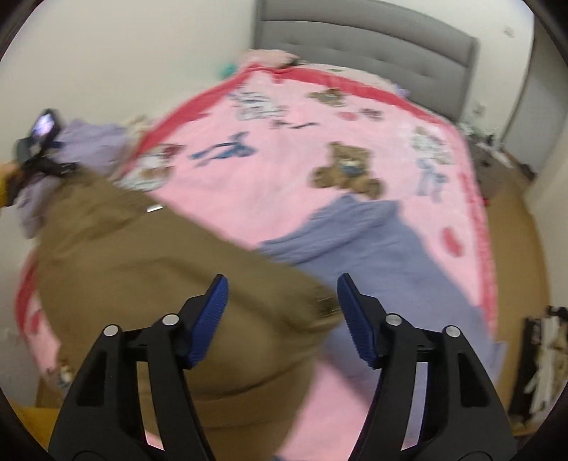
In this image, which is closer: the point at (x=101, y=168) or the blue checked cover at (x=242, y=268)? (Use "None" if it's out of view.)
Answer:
None
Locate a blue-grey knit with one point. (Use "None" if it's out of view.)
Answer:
(x=383, y=255)
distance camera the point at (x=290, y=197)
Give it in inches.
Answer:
19.2
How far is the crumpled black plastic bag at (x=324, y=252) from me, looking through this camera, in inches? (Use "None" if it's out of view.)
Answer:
None
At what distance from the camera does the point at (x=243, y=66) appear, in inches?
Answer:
39.9
